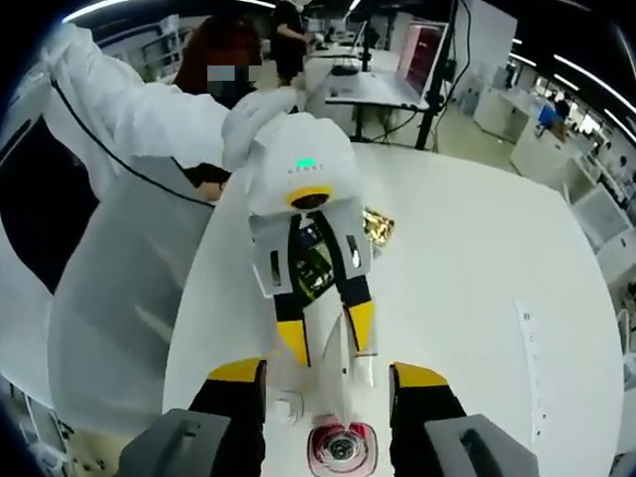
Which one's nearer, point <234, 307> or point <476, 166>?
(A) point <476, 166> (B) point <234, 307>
(B)
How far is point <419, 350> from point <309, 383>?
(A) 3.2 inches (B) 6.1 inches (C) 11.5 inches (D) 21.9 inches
(B)
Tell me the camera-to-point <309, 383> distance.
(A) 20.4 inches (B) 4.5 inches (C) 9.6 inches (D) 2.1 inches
(C)
